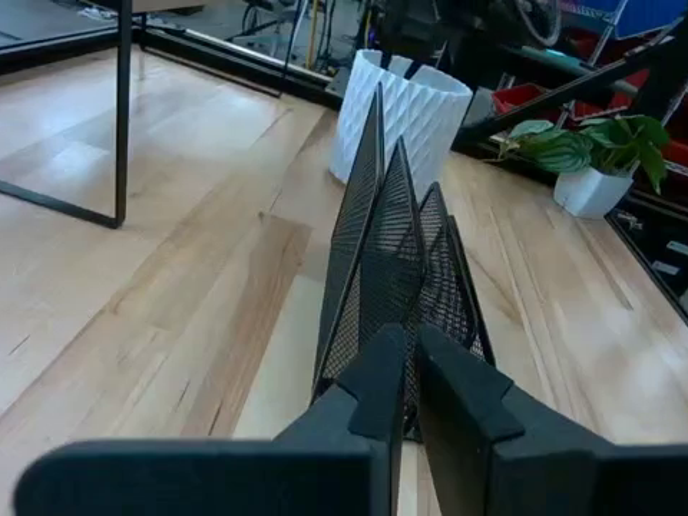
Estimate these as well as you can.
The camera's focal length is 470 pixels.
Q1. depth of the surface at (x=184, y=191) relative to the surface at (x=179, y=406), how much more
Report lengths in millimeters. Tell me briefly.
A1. 147 mm.

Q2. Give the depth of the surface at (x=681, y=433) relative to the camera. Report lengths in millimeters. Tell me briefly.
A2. Around 332 mm.

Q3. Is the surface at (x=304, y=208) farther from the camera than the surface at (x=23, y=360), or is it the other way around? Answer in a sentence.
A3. I think the surface at (x=304, y=208).

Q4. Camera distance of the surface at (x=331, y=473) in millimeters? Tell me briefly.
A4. Roughly 35 mm.

